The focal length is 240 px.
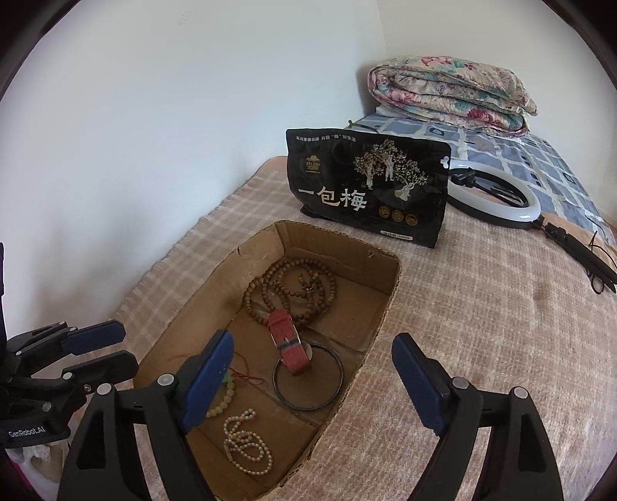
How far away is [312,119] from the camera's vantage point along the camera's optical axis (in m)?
0.655

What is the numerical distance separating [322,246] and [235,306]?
0.417ft

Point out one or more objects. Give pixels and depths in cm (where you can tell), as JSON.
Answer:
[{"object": "red-strap watch", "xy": [288, 340], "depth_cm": 18.2}, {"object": "brown bead necklace", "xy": [289, 287]}, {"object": "dark bangle", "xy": [308, 376]}]

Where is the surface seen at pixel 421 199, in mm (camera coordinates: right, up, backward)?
(136, 84, -260)

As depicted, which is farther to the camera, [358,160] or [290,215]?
[290,215]

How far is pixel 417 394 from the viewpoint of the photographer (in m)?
0.077

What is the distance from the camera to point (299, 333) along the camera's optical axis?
0.245 metres

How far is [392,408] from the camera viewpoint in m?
0.179

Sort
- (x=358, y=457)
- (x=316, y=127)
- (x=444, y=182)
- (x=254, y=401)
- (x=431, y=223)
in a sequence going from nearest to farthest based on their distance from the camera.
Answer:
(x=358, y=457), (x=254, y=401), (x=444, y=182), (x=431, y=223), (x=316, y=127)

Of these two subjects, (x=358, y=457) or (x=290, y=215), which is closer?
(x=358, y=457)

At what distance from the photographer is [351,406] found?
0.621ft

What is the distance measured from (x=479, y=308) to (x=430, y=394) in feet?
0.717

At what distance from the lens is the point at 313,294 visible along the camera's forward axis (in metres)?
0.273

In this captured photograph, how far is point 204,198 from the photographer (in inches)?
17.81

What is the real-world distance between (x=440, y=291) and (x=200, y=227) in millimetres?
423

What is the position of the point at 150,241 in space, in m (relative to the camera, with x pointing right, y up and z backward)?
(-0.305, 0.050, -0.378)

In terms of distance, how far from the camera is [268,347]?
0.793 ft

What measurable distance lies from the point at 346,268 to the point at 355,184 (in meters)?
0.123
